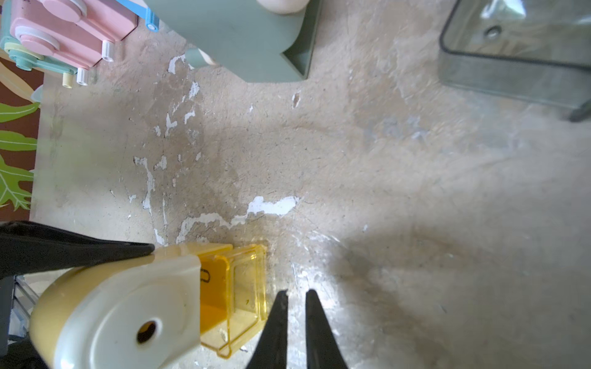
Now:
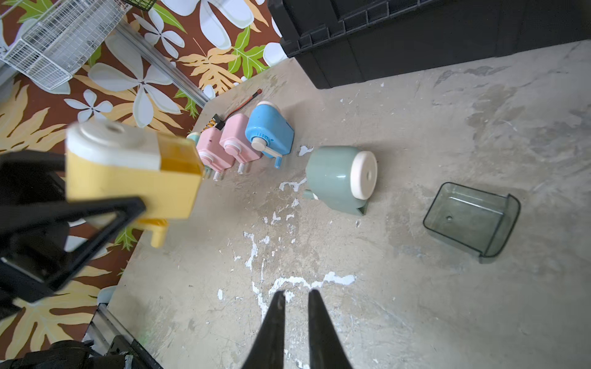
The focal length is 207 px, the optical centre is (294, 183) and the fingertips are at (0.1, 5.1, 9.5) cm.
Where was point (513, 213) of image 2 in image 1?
out of view
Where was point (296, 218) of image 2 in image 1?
[199, 116]
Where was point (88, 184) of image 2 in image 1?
out of view
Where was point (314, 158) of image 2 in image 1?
out of view
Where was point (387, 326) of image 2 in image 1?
[354, 276]
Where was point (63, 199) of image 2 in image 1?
out of view
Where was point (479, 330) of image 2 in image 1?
[549, 270]
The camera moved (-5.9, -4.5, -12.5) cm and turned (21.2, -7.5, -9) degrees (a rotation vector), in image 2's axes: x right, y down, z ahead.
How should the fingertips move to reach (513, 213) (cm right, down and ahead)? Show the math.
In image 1: out of view, so can't triangulate
Estimated depth: about 18.7 cm
Right of the camera: about 19.9 cm
Down from the camera: about 2.5 cm
Offset = (right, down, depth) - fingertips = (19.9, 2.5, 18.7) - (0.1, 5.1, 9.5) = (19.8, -2.6, 9.2) cm
Between the fingers? no
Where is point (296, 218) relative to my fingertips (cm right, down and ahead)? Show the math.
In image 1: (199, 116)
Lens distortion: small
With the camera's turn undone = (199, 116) rotated by (-21.2, 7.5, 9) degrees = (239, 185)
Parallax in x = 239 - 296 = -57 px
Pixels from centre = 239 - 294 = -55 px
Depth = (focal length * move right - pixels from centre * move ahead) / parallax = (207 * (-5.9) - (-55) * (-12.5)) / (-57) = (-1221.3 - 687.5) / (-57) = -1908.8 / (-57) = 33.5 cm
Right of the camera: about 0.5 cm
Down from the camera: about 5.2 cm
Offset = (right, down, depth) - fingertips = (0.5, 5.2, 33.5) - (0.1, 5.1, 9.5) = (0.4, 0.1, 24.0) cm
Between the fingers? no
